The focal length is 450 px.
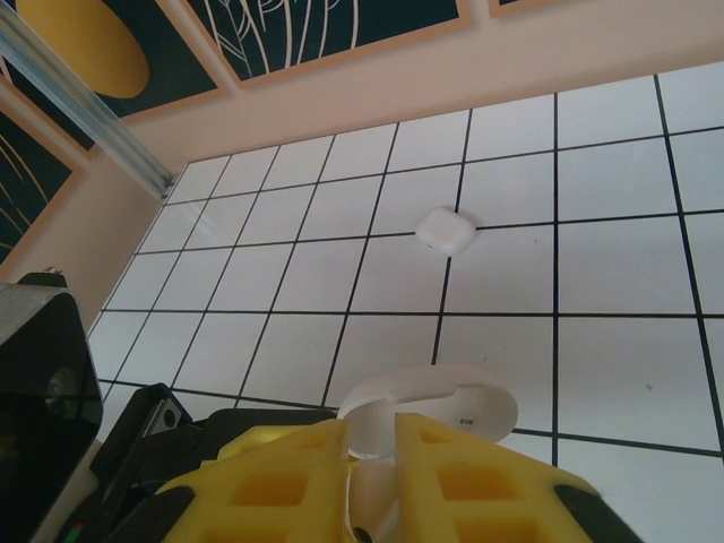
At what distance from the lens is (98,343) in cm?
60.2

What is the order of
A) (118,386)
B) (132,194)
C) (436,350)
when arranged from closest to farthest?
(436,350)
(118,386)
(132,194)

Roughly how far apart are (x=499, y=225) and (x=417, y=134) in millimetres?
200

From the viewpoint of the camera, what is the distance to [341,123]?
648 mm

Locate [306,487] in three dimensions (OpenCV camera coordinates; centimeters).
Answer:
(-0.8, 3.1, 6.5)

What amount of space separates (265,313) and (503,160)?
0.320 meters

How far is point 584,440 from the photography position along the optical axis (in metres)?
0.316

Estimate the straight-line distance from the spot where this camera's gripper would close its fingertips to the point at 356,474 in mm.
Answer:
25

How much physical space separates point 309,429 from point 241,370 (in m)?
0.417

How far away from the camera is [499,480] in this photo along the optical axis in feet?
0.225

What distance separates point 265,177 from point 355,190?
6.82 inches

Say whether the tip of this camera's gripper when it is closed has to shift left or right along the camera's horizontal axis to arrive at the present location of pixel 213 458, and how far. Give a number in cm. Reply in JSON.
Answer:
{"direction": "left", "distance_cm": 4.1}

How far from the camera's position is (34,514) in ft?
0.273

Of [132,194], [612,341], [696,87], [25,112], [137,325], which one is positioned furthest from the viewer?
[132,194]

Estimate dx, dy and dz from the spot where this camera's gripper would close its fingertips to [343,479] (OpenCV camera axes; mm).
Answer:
(-5, 2, -13)

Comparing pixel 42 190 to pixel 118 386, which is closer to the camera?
pixel 118 386

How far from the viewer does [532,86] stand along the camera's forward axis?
53.7 centimetres

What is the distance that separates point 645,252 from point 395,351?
23.1cm

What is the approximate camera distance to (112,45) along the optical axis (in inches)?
24.30

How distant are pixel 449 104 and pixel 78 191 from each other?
58.5 cm

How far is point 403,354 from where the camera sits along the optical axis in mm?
412

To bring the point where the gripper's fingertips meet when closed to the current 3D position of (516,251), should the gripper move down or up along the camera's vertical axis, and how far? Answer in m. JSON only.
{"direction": "up", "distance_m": 0.058}

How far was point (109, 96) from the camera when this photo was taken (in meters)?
0.701

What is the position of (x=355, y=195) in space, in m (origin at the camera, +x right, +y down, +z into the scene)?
(-0.007, -0.102, 0.563)

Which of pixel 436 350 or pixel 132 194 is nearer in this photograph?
pixel 436 350

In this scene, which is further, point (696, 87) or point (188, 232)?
point (188, 232)

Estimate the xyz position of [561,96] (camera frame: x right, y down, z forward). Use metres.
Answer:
(0.233, -0.209, 0.517)
